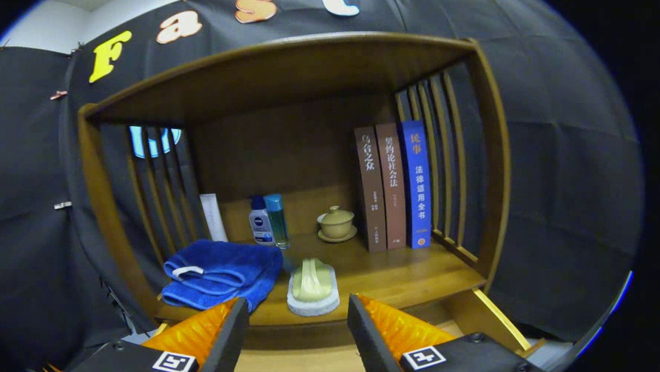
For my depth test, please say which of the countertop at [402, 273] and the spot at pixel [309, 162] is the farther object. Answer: It would be the spot at pixel [309, 162].
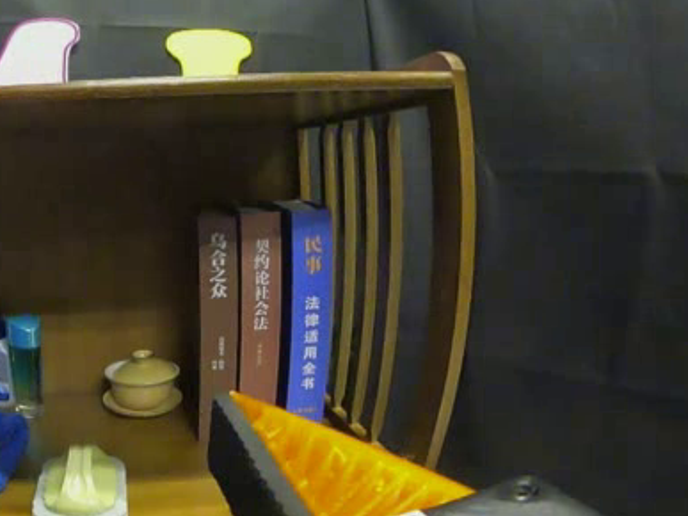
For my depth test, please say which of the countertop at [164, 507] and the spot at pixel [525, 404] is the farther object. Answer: It would be the spot at pixel [525, 404].
